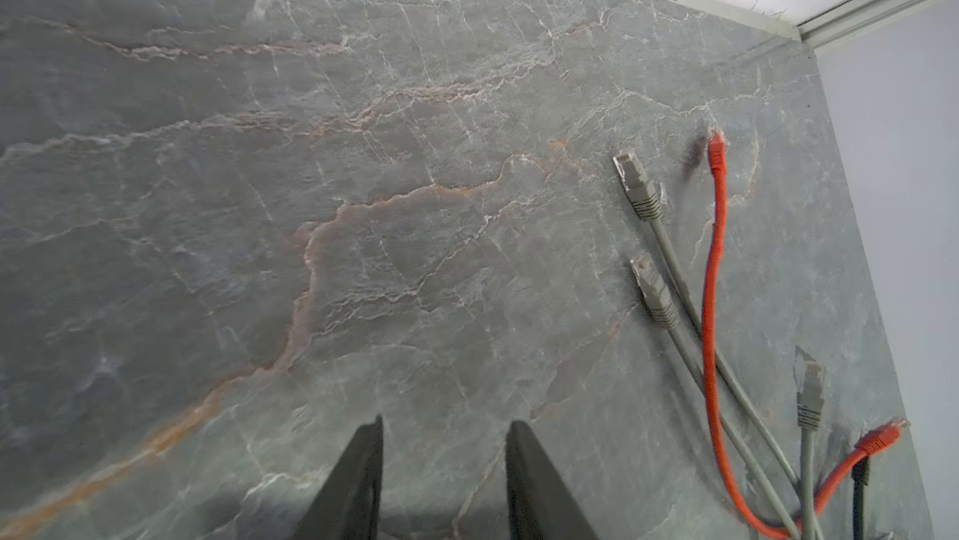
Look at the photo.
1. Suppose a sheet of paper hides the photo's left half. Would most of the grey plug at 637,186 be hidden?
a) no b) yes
a
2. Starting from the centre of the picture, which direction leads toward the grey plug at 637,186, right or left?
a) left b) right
b
